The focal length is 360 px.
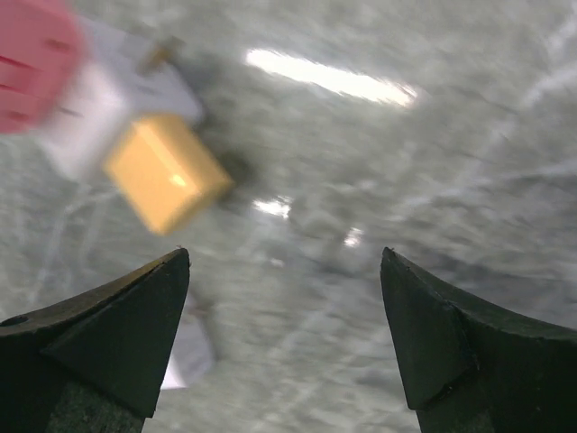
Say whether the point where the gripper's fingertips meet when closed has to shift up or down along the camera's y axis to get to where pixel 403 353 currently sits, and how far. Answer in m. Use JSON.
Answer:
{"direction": "down", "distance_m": 0.027}

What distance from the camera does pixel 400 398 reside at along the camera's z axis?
183 mm

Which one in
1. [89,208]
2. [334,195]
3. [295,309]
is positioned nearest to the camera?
[334,195]

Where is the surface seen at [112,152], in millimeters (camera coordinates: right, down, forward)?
(-85, -29, 163)

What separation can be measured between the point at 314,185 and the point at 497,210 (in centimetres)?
8.3

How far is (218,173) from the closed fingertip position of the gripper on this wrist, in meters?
0.050

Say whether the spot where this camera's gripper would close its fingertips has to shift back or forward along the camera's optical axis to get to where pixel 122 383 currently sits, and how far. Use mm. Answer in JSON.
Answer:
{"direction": "back", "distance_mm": 56}

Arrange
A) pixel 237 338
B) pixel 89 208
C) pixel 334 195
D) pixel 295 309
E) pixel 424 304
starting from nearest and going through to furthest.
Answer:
1. pixel 424 304
2. pixel 334 195
3. pixel 295 309
4. pixel 237 338
5. pixel 89 208

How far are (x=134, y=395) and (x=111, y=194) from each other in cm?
17.2

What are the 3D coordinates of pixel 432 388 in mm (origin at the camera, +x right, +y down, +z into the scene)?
(35, 45, 91)

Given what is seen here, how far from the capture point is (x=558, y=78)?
0.437 feet

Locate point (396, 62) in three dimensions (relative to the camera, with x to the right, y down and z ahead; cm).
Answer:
(4.4, -6.6, 15.4)

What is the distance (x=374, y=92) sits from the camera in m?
0.160

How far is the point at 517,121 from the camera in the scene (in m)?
0.141

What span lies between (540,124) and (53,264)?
1.082 ft

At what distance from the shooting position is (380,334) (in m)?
0.181

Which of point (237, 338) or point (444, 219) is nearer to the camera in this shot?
point (444, 219)

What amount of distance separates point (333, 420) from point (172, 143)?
0.569ft

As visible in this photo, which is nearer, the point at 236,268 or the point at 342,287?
the point at 342,287

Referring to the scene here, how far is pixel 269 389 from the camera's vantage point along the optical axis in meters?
0.216

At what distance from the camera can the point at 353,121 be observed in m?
0.166

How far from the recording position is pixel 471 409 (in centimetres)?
7.2

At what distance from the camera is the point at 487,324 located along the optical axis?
0.233 ft

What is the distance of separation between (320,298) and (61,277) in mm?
217

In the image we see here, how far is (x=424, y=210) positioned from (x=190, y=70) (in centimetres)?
14.5

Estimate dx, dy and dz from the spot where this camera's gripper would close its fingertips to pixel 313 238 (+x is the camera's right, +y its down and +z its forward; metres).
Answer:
(0.015, -0.006, 0.036)

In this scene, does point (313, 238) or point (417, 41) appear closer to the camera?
point (417, 41)
